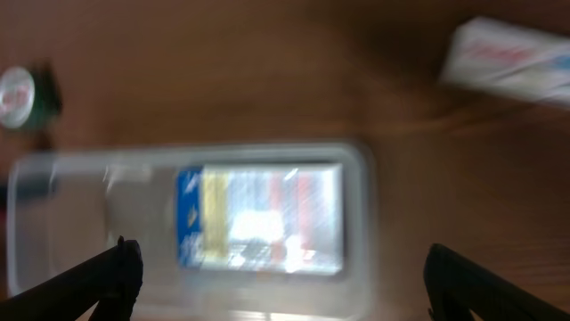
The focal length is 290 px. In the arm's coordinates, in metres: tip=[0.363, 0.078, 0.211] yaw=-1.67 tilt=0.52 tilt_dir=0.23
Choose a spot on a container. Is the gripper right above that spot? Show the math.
Container: pixel (364, 209)
Where the gripper would land: (320, 204)
Offset right in the image ≈ 0.046 m
Offset up in the image ≈ -0.004 m
Image right, in the arm's axes = (cos(yaw), sin(yaw)) = (cos(-1.67), sin(-1.67)) = (-0.099, -0.995)
Image up, in the arm's axes = (-sin(yaw), cos(yaw)) = (0.995, -0.099)
Move = offset right × image right + offset up × image up = 0.046 × (-0.099, -0.995) + (-0.004) × (0.995, -0.099) = (-0.009, -0.045) m
New position = tip + move = (0.363, 0.078) + (-0.009, -0.045) = (0.354, 0.033) m
Length of the move = √((-0.009)² + (-0.045)²) = 0.046 m
Lined up (within 0.02 m)? 0.046 ≥ 0.02, so no
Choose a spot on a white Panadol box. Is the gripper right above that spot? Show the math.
White Panadol box: pixel (512, 58)
Where the gripper would land: (320, 204)
Offset right in the image ≈ 0.173 m
Offset up in the image ≈ 0.136 m
Image right, in the arm's axes = (cos(yaw), sin(yaw)) = (cos(-1.67), sin(-1.67)) = (-0.099, -0.995)
Image up, in the arm's axes = (-sin(yaw), cos(yaw)) = (0.995, -0.099)
Move = offset right × image right + offset up × image up = 0.173 × (-0.099, -0.995) + 0.136 × (0.995, -0.099) = (0.118, -0.186) m
New position = tip + move = (0.363, 0.078) + (0.118, -0.186) = (0.481, -0.108) m
Length of the move = √(0.118² + (-0.186)²) = 0.220 m
Lined up (within 0.02 m)? 0.220 ≥ 0.02, so no
